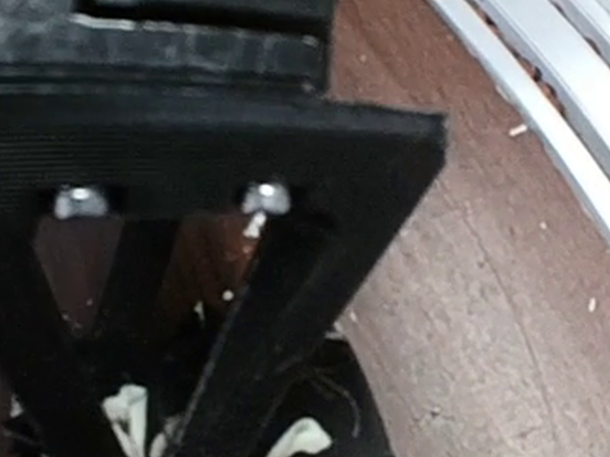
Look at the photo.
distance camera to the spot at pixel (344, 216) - 8 cm
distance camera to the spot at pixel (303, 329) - 8 cm
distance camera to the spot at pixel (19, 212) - 6 cm
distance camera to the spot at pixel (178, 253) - 17 cm
